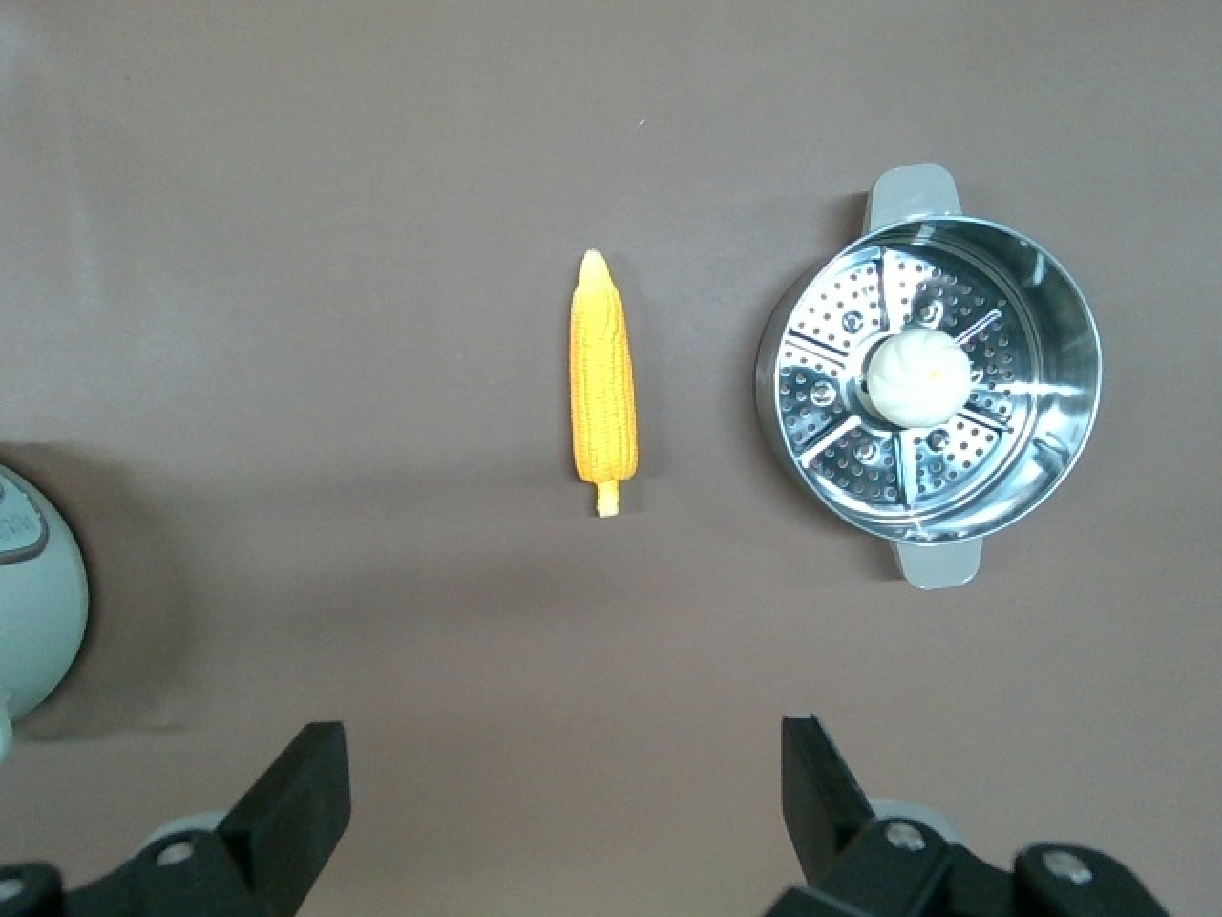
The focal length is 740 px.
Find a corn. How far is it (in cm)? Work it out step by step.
Pixel: (600, 390)
Endpoints: (591, 251), (610, 513)
Apparent span = sqrt((610 - 591)**2 + (513 - 251)**2) = 263 px
Real span ~ 20.8 cm
Depth = focal length * real span / apparent span = 740 * 20.8 / 263 = 58.5 cm
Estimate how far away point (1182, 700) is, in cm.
63.7
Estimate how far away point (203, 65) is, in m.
0.58
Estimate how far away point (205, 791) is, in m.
0.65
